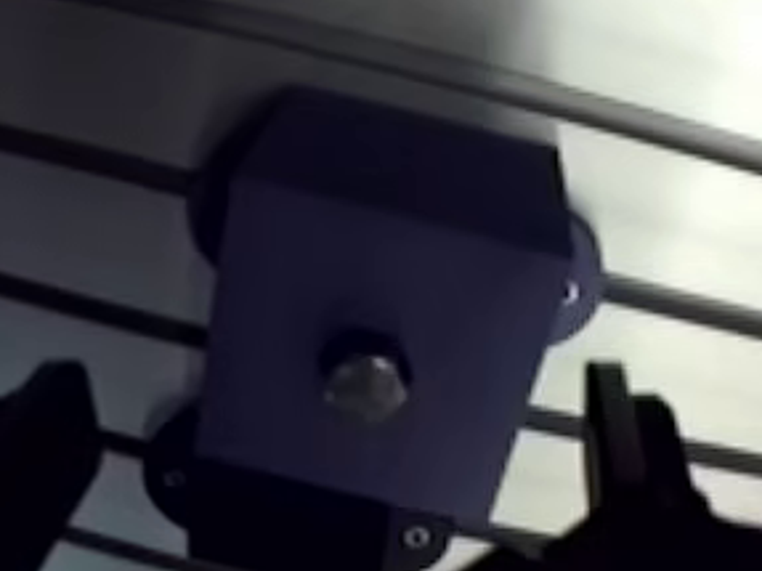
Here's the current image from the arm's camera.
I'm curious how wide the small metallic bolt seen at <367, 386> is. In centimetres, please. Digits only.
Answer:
1.7
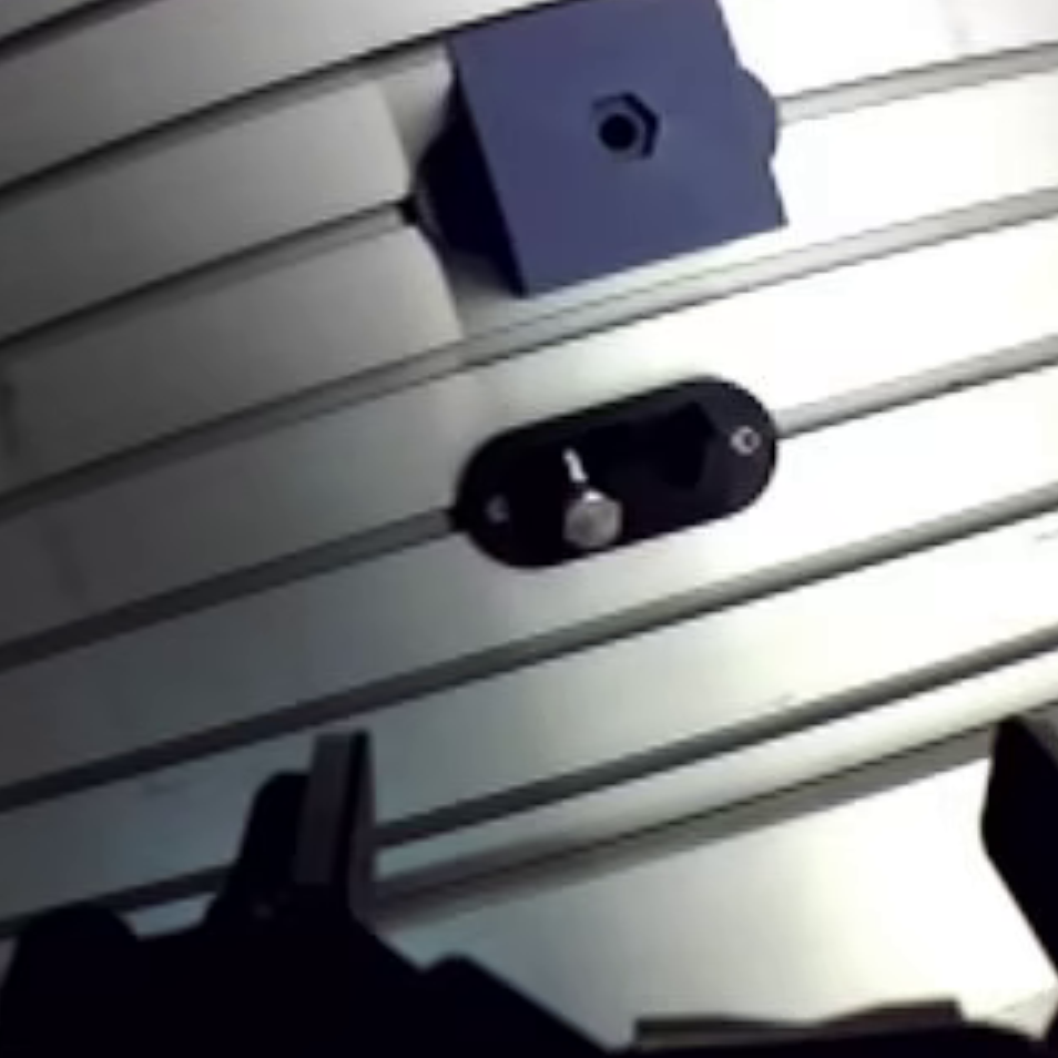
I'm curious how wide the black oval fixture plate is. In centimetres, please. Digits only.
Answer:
4.5
